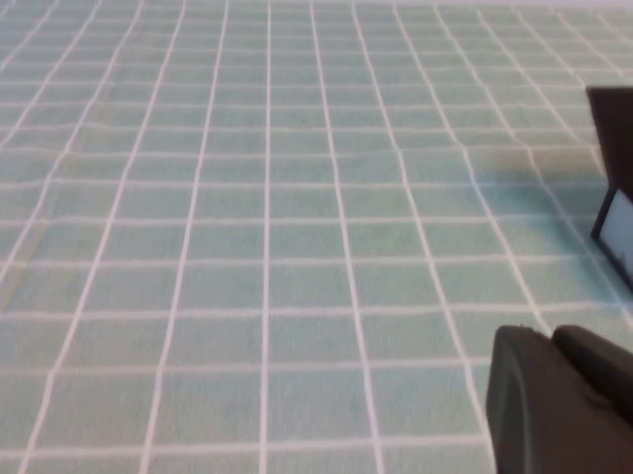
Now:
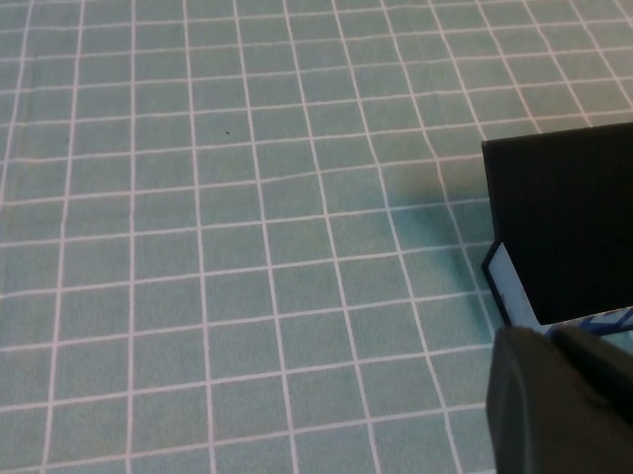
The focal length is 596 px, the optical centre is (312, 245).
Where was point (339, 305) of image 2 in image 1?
[423, 256]
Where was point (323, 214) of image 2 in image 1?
[403, 183]
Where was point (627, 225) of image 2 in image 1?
out of view
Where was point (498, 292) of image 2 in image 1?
[616, 256]
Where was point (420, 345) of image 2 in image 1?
[525, 298]
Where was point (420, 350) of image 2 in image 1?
[525, 302]
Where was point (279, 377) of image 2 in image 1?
[351, 314]
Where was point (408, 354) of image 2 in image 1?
[511, 304]
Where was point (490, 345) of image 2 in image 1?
[613, 304]
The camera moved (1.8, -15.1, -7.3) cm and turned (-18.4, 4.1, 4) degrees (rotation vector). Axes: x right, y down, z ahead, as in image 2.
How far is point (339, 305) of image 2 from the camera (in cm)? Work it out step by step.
In image 1: (423, 256)
Lens distortion: small
Without the rotation = (423, 256) rotated by (18.4, -4.1, -4) degrees = (377, 53)
Shift in y = 53 - 305 = -252 px
Pixels from centre = 53 - 245 = -192 px
Depth = (focal length × move down - pixels from centre × move ahead) / shift = (596 × (-15.1) - (-192) × (-7.3)) / (-252) = (-8999.6 - 1401.6) / (-252) = -10401.2 / (-252) = 41.3 cm
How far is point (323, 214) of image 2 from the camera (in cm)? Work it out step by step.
In image 1: (403, 183)
Lens distortion: small
Without the rotation = (403, 183) rotated by (18.4, -4.1, -4) degrees = (354, -29)
Shift in y = -29 - 214 = -243 px
Pixels from centre = -29 - 245 = -274 px
Depth = (focal length × move down - pixels from centre × move ahead) / shift = (596 × (-15.1) - (-274) × (-7.3)) / (-243) = (-8999.6 - 2000.2) / (-243) = -10999.8 / (-243) = 45.3 cm
